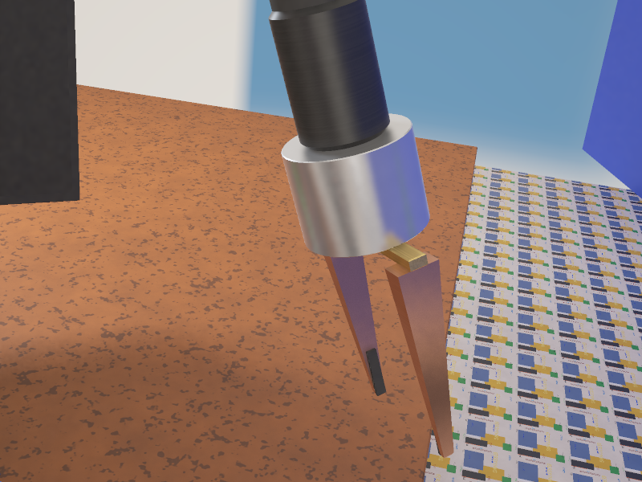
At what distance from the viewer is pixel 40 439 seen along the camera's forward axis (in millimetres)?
814

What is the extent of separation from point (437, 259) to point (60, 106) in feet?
2.340

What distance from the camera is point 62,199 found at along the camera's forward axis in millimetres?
1012

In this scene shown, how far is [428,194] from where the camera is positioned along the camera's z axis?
1.571 metres

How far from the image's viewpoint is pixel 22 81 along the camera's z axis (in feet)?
3.068

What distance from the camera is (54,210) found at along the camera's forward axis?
1331 mm

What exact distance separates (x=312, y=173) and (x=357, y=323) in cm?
12.9

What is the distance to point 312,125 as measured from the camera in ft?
1.213

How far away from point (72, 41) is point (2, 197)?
8.19 inches

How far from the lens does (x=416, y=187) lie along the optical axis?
1.261ft

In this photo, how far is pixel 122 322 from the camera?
103.2 cm

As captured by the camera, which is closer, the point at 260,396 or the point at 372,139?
the point at 372,139

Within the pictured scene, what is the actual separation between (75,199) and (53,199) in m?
0.026

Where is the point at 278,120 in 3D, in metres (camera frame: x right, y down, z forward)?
(-0.100, -0.286, 1.930)

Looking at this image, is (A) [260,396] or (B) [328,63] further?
(A) [260,396]

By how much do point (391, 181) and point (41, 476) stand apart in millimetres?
554

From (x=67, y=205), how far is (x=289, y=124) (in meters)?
0.689

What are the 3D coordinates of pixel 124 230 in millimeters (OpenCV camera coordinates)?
(-311, -17, 1286)

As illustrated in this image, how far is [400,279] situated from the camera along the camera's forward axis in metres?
0.368

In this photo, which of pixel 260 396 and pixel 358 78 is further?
pixel 260 396

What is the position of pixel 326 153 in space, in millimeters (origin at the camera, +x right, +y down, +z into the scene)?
(2, -40, 373)
